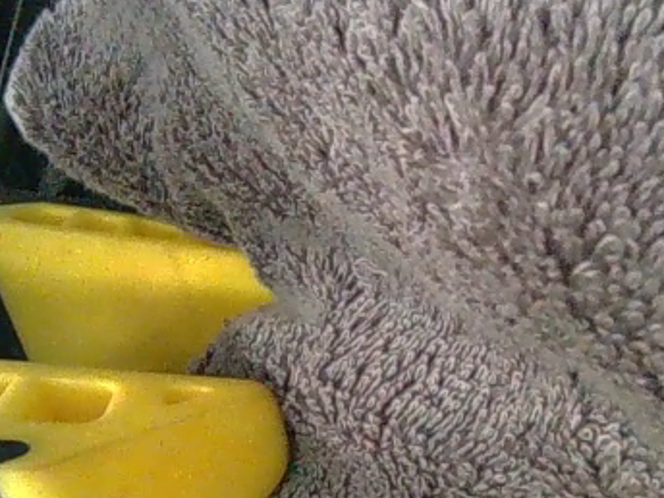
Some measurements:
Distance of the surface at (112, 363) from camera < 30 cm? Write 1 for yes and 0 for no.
1

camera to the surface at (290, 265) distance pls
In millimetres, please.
119 mm

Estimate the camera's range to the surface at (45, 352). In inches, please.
6.7 in

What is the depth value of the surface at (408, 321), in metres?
0.101 m

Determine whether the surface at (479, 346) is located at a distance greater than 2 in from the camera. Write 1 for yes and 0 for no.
1

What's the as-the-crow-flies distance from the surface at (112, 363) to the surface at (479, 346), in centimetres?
10.3 cm

